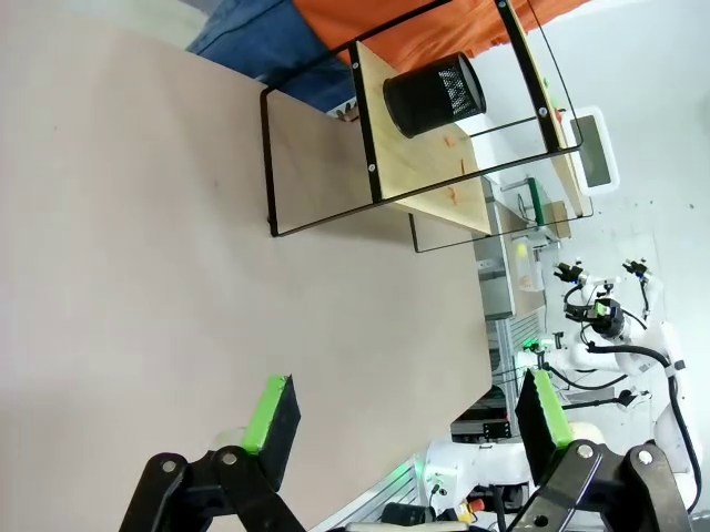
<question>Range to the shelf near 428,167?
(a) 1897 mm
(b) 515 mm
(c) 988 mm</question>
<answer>b</answer>
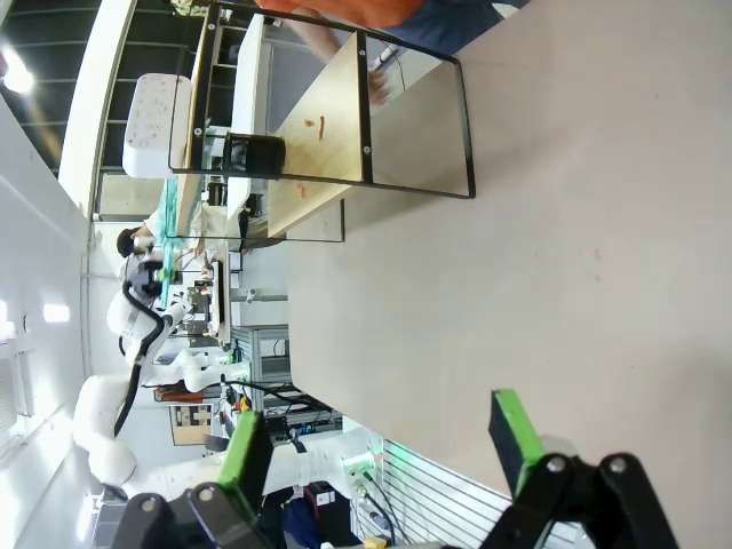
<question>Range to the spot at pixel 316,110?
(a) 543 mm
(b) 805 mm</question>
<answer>a</answer>
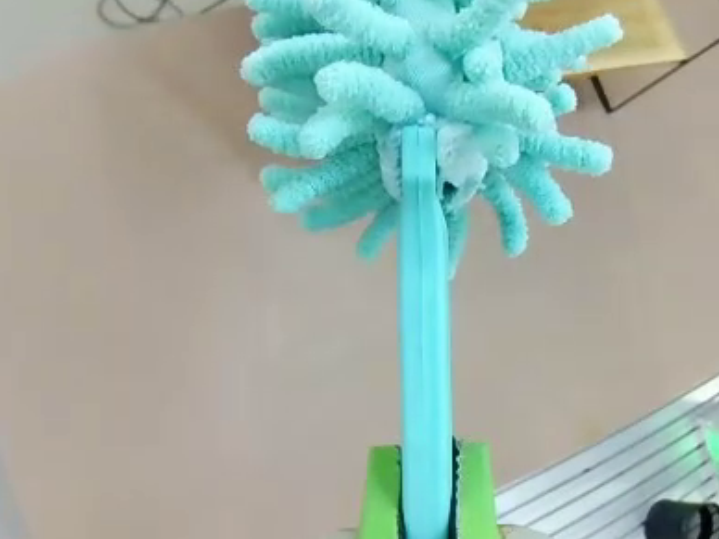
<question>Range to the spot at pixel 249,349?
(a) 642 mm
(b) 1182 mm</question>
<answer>a</answer>
